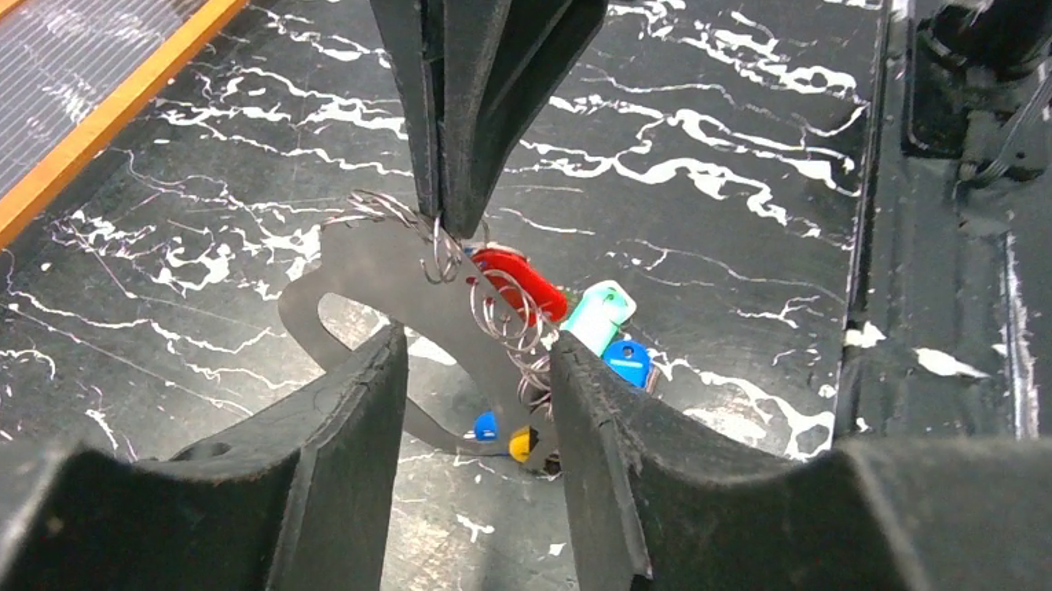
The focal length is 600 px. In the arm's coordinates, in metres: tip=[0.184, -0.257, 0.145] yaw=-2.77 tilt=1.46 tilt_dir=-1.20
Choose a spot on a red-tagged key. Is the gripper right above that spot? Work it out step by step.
Red-tagged key: at (494, 260)
Going straight down, the gripper lands at: (494, 473)
Gap right in the image ≈ 0.005 m
Gap up in the image ≈ 0.034 m
Image right, in the arm's axes = (cos(yaw), sin(yaw)) = (cos(-2.77), sin(-2.77)) = (-0.932, -0.363)
Image up, in the arm's axes = (-sin(yaw), cos(yaw)) = (0.363, -0.932)
Move = gap right × image right + gap up × image up = 0.005 × (-0.932, -0.363) + 0.034 × (0.363, -0.932) = (0.008, -0.034) m
Target = tip + move = (0.184, -0.257) + (0.008, -0.034) = (0.192, -0.291) m
Distance to move = √(0.008² + (-0.034)²) = 0.035 m
Lined up (within 0.02 m)? 0.035 ≥ 0.02, so no
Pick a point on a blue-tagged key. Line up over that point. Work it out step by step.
Blue-tagged key: at (627, 356)
Going straight down, the gripper lands at: (494, 473)
Gap right in the image ≈ 0.061 m
Gap up in the image ≈ 0.047 m
Image right, in the arm's axes = (cos(yaw), sin(yaw)) = (cos(-2.77), sin(-2.77)) = (-0.932, -0.363)
Image up, in the arm's axes = (-sin(yaw), cos(yaw)) = (0.363, -0.932)
Move = gap right × image right + gap up × image up = 0.061 × (-0.932, -0.363) + 0.047 × (0.363, -0.932) = (-0.040, -0.066) m
Target = tip + move = (0.184, -0.257) + (-0.040, -0.066) = (0.144, -0.323) m
Distance to move = √((-0.040)² + (-0.066)²) = 0.077 m
Lined up before moving (within 0.02 m)? 0.077 ≥ 0.02, so no
